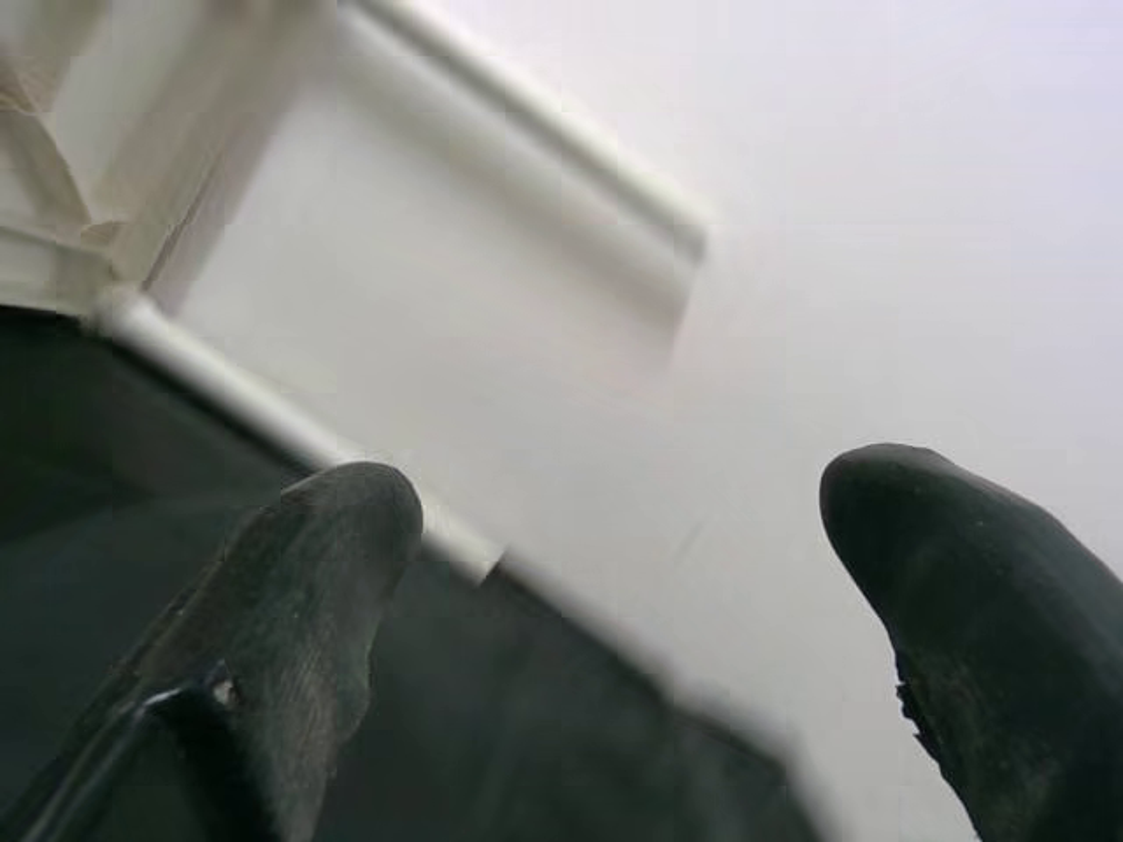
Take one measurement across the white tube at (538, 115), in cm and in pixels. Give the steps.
True size ≈ 3.3 cm
Opposite edges: (526, 132), (551, 98)
Size in pixels = √((551 - 526)² + (132 - 98)²) = 42 px
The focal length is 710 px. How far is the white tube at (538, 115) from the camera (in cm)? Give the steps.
Depth = focal length · true size / size in pixels = 710 · 3.3 / 42 = 55.8 cm
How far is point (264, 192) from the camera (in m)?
0.629
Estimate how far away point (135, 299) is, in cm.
56.9
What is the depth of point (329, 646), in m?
0.071
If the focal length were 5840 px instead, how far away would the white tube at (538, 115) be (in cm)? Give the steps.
Depth = focal length · true size / size in pixels = 5840 · 3.3 / 42 = 458.9 cm
